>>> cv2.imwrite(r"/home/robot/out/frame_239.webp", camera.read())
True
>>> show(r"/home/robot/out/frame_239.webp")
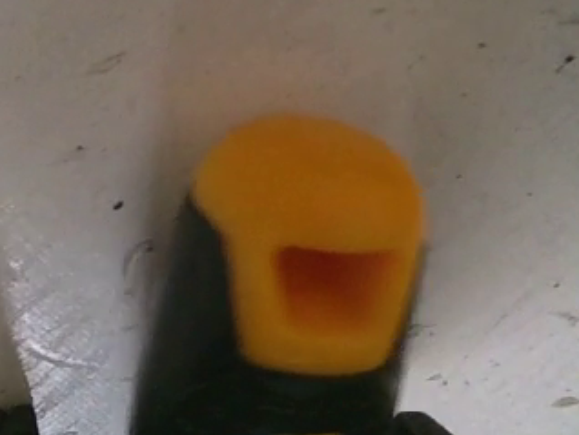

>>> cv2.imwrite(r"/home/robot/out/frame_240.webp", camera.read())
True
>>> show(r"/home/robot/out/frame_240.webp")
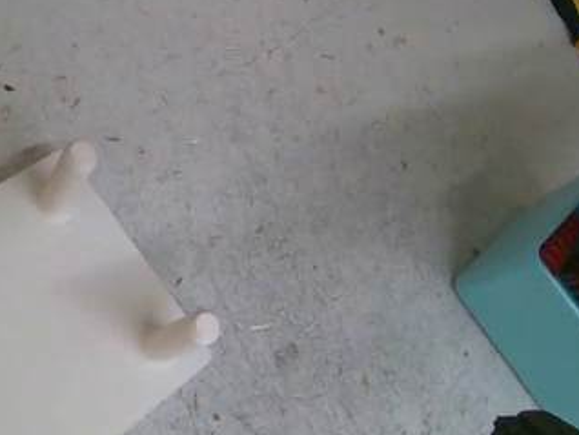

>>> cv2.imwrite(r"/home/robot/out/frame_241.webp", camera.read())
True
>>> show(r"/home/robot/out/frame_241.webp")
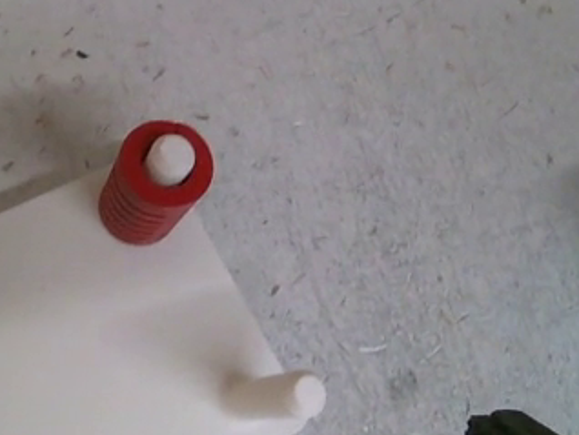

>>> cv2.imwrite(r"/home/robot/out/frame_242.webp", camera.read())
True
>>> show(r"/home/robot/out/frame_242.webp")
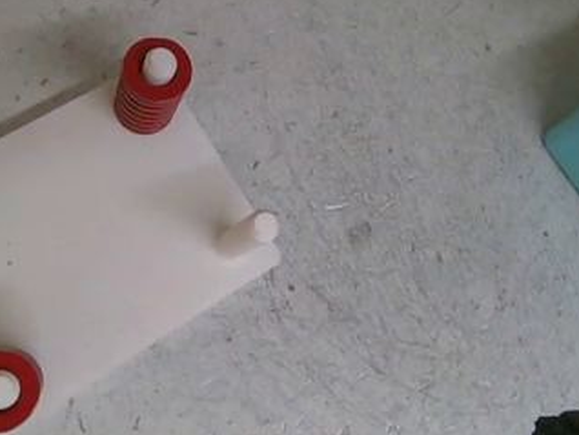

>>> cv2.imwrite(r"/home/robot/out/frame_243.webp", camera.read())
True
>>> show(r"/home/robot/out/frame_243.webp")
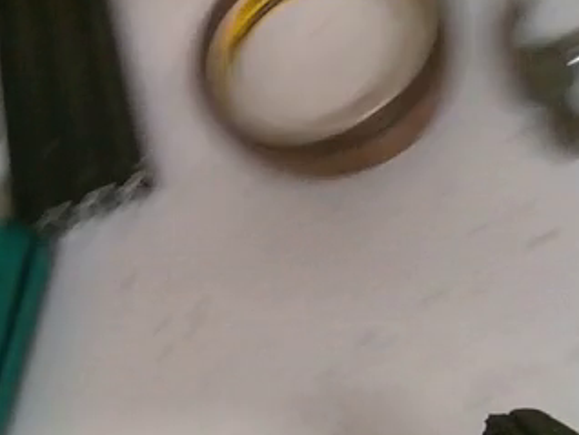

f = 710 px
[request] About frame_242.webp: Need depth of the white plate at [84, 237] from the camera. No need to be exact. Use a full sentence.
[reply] Seen from the camera, the white plate at [84, 237] lies at a depth of 32 centimetres.
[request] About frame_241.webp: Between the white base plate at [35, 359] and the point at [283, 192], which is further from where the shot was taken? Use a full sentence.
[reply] Comparing the white base plate at [35, 359] and the point at [283, 192], the more distant object is the point at [283, 192].
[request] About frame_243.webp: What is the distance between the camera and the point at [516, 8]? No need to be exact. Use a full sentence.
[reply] Measured from the camera, the point at [516, 8] is 27 centimetres away.
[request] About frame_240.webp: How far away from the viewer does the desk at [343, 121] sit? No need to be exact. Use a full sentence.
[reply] The z-distance from the camera to the desk at [343, 121] is 42 centimetres.
